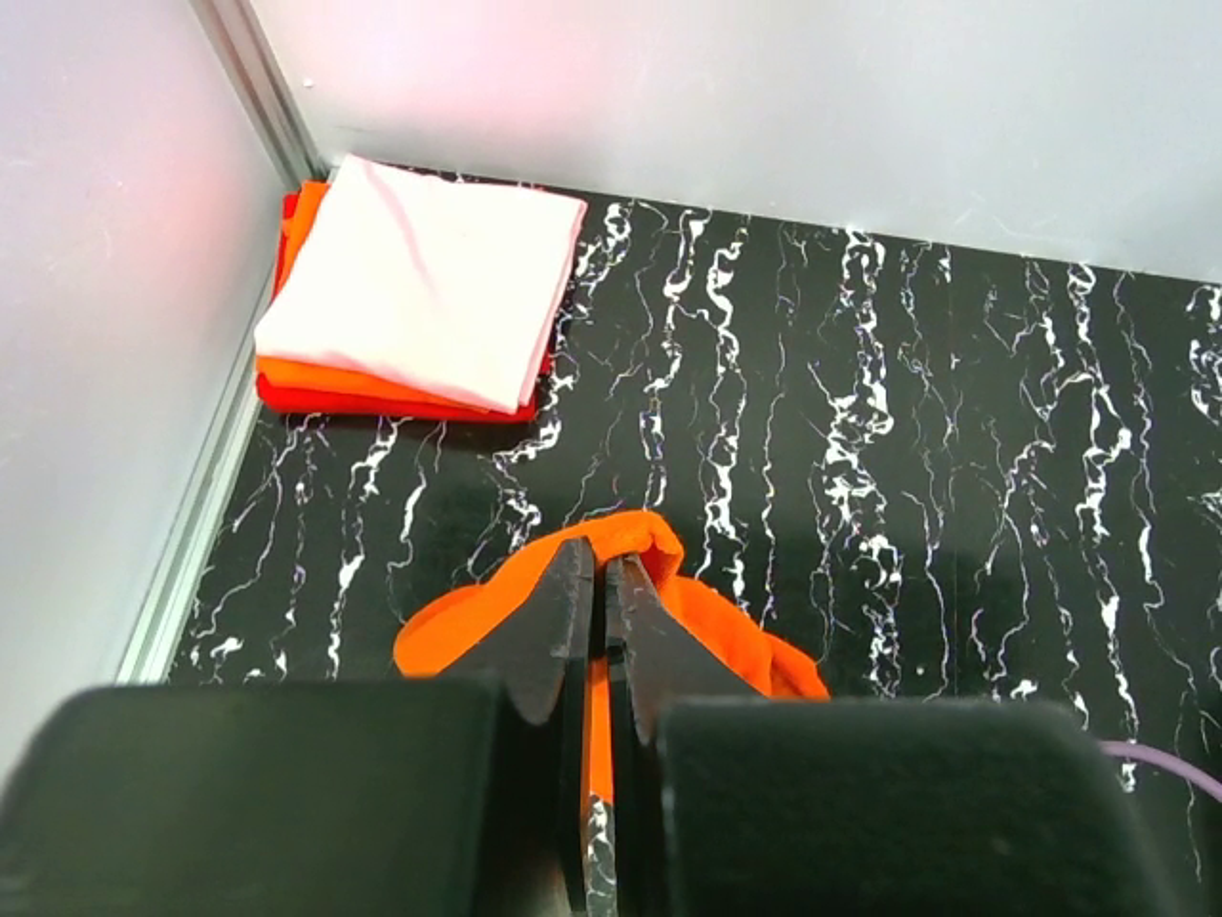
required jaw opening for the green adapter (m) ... not found
